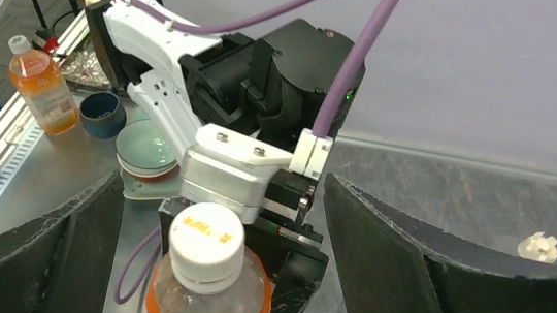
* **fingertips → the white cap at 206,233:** 1 inch
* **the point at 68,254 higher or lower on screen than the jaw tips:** lower
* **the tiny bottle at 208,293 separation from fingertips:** 2 inches
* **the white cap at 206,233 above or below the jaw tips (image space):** below
